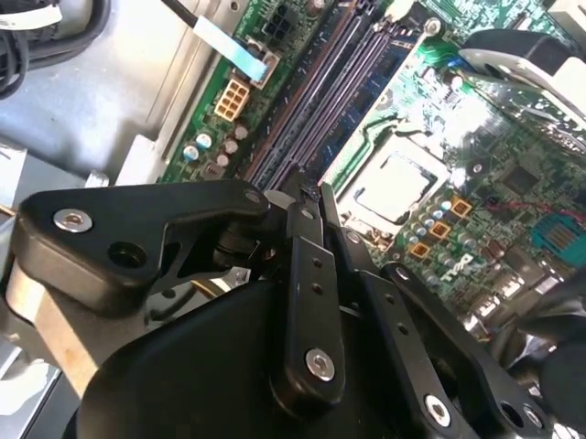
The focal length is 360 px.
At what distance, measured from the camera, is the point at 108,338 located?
65 mm

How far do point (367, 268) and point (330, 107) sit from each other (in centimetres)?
9.8

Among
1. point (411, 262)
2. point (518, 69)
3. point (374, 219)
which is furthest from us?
point (411, 262)

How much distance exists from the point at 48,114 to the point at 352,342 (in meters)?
0.207

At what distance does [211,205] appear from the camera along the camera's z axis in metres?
0.096

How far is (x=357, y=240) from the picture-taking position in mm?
130

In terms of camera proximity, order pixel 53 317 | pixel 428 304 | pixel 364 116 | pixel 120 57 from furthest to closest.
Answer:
pixel 120 57 → pixel 364 116 → pixel 428 304 → pixel 53 317

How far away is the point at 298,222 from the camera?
116mm

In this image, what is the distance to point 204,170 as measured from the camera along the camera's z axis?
0.644ft

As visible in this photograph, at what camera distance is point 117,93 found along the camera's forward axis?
0.642ft

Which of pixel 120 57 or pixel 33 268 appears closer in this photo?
pixel 33 268

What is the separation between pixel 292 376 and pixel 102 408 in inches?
1.12

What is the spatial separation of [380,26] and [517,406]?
156 millimetres

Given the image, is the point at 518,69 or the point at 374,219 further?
the point at 374,219

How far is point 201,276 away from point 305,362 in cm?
5.1

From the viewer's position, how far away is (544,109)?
0.138 m

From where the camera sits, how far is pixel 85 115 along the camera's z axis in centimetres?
20.0

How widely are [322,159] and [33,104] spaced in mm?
161

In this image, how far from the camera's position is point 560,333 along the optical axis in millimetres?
190

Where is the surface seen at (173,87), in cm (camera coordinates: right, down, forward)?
(-6.4, -7.1, 19.5)

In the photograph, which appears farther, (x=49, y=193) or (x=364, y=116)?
(x=364, y=116)

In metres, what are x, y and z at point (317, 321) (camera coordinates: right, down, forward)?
(0.005, 0.021, 0.074)

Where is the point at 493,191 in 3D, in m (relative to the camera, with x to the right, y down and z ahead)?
(0.126, -0.017, 0.225)
